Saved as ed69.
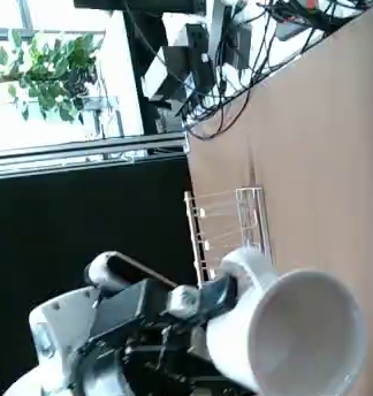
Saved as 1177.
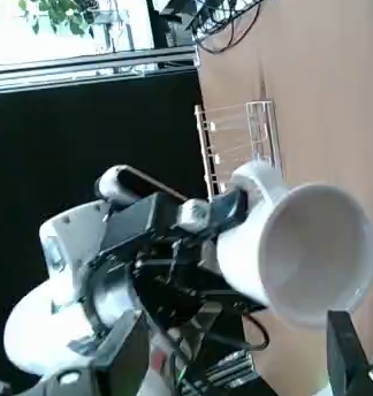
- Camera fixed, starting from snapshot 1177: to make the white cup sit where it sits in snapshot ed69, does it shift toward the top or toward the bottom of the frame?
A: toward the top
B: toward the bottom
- B
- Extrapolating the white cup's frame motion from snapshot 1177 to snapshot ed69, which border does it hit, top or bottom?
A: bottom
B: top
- A
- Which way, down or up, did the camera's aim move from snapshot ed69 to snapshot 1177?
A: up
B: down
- B
